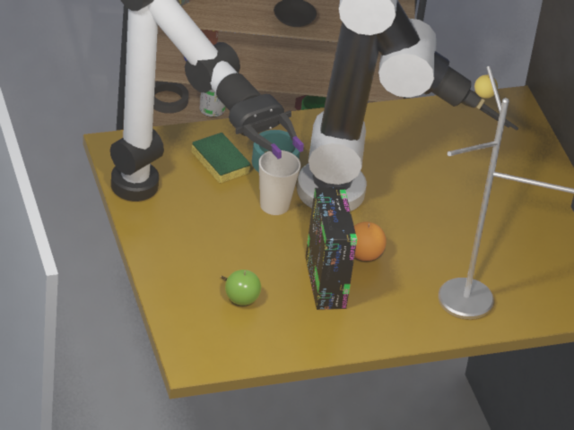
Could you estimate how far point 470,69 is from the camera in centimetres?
662.9

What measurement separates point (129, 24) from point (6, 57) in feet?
6.77

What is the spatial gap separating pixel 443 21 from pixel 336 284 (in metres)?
2.42

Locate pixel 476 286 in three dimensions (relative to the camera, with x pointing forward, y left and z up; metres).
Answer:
(4.600, -0.369, -0.139)

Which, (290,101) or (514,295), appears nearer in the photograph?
(514,295)

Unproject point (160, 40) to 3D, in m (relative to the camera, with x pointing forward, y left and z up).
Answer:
(6.013, 0.323, 0.444)

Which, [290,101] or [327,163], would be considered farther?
[290,101]

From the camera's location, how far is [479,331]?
452.7cm

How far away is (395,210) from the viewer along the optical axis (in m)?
4.76

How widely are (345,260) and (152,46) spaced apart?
548mm

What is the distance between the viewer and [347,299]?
4520mm

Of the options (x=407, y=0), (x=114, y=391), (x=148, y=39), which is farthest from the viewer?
(x=407, y=0)

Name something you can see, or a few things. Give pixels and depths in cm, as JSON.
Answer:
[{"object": "ball", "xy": [484, 87], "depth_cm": 431.5}, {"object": "sponge", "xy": [221, 157], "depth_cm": 479.7}]

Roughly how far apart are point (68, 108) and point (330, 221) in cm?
202.3

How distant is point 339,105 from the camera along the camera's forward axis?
4589 mm

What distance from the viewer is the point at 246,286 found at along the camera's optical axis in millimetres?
4476

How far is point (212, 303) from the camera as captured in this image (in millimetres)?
4514

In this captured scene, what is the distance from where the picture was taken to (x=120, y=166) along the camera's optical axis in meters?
4.67
